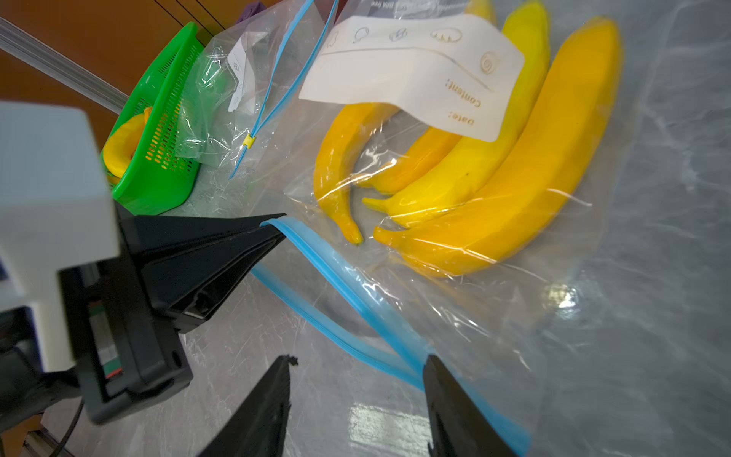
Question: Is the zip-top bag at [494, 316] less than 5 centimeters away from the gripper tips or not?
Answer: No.

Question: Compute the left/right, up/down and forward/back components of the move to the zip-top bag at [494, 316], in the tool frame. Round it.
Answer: Right by 8 centimeters / down by 3 centimeters / forward by 5 centimeters.

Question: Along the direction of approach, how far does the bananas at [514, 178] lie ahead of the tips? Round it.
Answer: 8 centimeters.

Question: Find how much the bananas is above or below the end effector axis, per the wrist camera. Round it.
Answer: Up by 4 centimeters.

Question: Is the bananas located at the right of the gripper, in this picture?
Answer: Yes.

